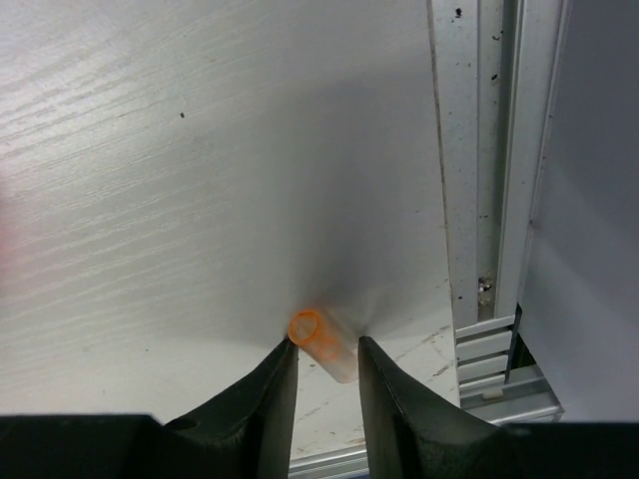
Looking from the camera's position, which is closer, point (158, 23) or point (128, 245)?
point (158, 23)

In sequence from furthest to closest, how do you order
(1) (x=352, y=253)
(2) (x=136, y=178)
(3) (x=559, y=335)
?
1. (3) (x=559, y=335)
2. (1) (x=352, y=253)
3. (2) (x=136, y=178)

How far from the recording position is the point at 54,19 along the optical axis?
6.1 cm

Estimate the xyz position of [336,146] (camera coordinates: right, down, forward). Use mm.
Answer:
(2, -22, 85)

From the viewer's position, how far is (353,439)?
255 millimetres

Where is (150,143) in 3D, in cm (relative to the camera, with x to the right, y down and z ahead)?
(-3.6, -2.1, 7.9)

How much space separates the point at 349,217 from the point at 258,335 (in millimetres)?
64

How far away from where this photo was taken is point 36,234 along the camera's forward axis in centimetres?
9.2

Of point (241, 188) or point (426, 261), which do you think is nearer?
point (241, 188)

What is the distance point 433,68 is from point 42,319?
0.128 metres

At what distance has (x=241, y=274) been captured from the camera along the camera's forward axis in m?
0.114

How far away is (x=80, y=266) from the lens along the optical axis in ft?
0.337

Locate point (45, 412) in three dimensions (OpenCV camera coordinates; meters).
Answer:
(-0.024, 0.014, 0.033)

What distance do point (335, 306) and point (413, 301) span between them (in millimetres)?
28

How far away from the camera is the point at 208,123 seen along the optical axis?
77mm

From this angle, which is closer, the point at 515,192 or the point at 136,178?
the point at 136,178

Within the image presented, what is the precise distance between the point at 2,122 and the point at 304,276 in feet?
0.254

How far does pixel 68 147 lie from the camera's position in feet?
0.252

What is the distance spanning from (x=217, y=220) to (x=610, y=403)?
194 millimetres

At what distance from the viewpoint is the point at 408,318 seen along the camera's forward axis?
145mm

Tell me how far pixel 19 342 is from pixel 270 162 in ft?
0.352

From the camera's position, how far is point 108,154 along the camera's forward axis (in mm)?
79

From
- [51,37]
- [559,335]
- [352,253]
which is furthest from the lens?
[559,335]
